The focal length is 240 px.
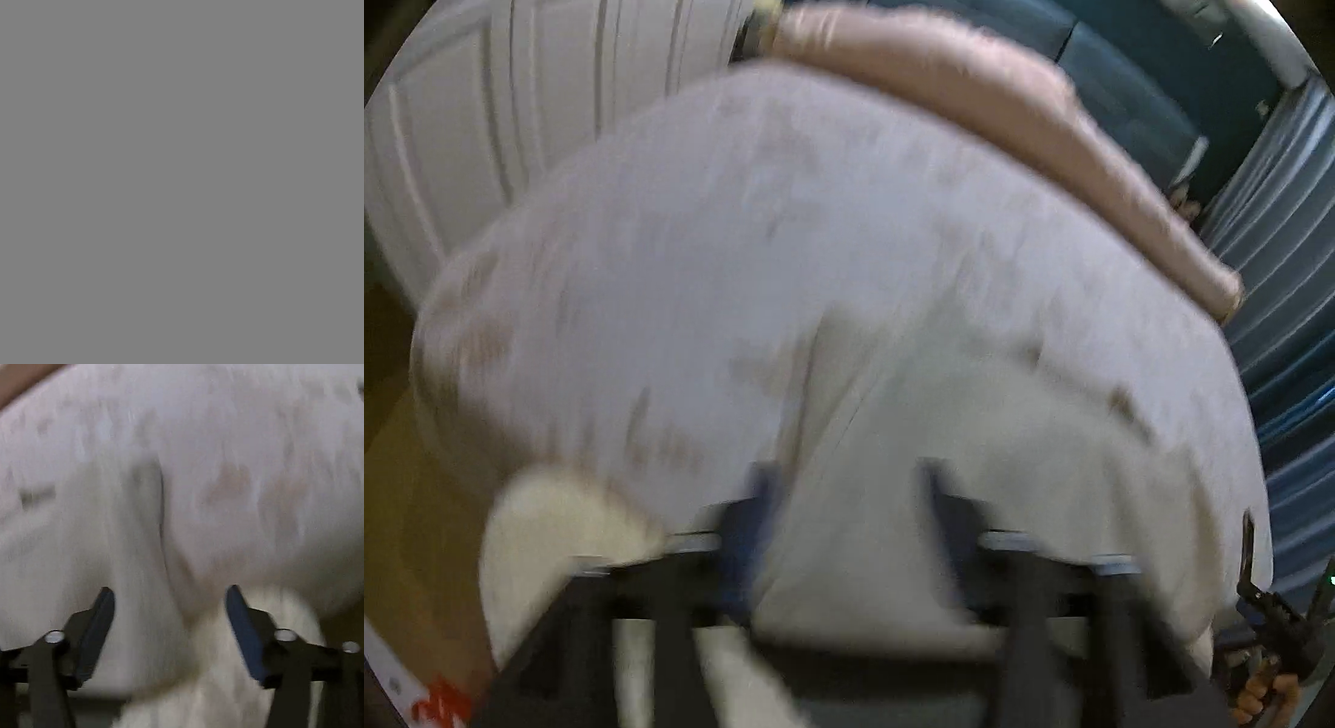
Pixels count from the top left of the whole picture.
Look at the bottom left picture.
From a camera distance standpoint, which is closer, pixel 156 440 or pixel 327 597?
pixel 327 597

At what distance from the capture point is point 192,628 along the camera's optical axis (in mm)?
198

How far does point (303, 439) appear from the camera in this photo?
0.25 metres

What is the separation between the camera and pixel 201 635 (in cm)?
19.2

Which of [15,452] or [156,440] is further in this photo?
[15,452]

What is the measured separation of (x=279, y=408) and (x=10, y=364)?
88.6cm

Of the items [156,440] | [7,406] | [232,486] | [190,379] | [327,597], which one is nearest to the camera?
[327,597]

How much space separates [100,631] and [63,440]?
0.40 metres

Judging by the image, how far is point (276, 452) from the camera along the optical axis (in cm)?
24.7

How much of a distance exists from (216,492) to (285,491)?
7.5 cm

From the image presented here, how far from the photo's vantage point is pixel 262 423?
270 mm

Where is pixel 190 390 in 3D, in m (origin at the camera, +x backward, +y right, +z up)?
(-0.332, 0.016, 0.256)

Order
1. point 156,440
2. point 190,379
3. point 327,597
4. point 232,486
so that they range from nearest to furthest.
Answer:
1. point 327,597
2. point 232,486
3. point 156,440
4. point 190,379

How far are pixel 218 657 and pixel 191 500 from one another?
0.514 ft

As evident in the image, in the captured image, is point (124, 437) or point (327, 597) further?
point (124, 437)

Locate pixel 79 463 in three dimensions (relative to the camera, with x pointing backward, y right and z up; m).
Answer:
(-0.320, -0.155, 0.124)

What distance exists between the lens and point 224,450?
0.865ft

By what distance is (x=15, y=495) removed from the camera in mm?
337

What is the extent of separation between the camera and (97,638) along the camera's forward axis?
87mm

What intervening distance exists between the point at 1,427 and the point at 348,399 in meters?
0.90

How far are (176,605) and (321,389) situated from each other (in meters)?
0.40

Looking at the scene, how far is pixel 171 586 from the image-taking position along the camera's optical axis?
0.711 ft

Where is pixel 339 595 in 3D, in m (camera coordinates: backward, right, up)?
(-0.191, 0.154, -0.051)
